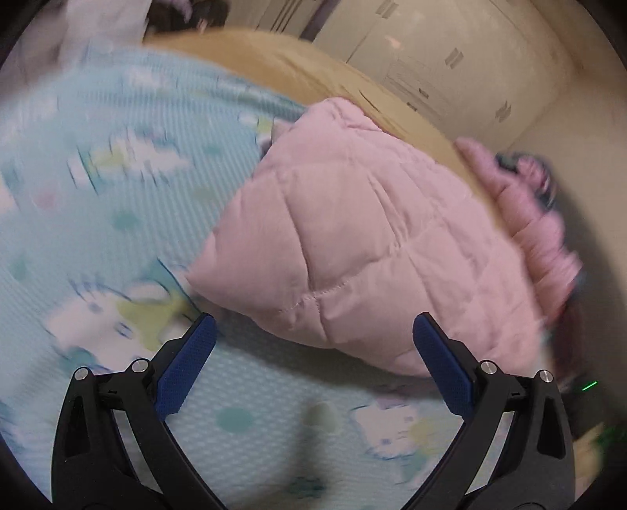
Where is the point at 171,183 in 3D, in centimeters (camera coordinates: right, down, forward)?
(-12.3, -5.8, 17.7)

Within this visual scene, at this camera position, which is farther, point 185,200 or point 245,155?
point 245,155

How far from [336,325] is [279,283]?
0.134 feet

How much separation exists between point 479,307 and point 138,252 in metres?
0.28

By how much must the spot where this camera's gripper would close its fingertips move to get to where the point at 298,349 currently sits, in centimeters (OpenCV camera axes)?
(-1.0, 3.9, 3.7)

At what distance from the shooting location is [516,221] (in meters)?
0.84

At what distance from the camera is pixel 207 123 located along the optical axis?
9.34 inches

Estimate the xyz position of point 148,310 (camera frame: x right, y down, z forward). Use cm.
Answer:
(-10.2, 3.8, 12.0)

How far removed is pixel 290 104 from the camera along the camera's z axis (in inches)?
13.42

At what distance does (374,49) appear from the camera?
5.385 ft

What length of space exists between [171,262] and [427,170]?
0.27 m

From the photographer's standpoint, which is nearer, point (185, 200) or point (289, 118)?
point (185, 200)

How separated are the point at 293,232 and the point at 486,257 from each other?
222mm

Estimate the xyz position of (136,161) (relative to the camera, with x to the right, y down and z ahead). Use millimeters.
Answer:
(-162, -81, 167)

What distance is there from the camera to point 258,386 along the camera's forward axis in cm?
13.8

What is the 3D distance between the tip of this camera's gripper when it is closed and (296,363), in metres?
0.06

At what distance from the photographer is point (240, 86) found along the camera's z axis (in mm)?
311

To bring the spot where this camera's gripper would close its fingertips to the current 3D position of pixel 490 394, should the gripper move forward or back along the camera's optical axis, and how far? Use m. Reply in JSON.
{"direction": "back", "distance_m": 0.083}

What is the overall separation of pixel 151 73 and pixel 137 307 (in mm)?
349

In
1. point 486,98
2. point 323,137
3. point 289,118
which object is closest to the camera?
point 323,137

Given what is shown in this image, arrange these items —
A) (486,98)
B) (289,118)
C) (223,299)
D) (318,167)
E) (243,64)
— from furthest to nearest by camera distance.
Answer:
(486,98), (243,64), (289,118), (318,167), (223,299)

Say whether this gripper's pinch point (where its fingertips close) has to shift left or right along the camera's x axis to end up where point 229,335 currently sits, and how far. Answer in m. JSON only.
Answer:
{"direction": "left", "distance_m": 0.056}

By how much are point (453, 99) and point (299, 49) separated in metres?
1.89

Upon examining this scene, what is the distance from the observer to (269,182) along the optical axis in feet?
0.42

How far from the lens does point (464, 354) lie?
7.1 centimetres

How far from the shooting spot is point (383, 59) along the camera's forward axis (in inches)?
66.80

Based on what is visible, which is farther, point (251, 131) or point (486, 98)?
point (486, 98)
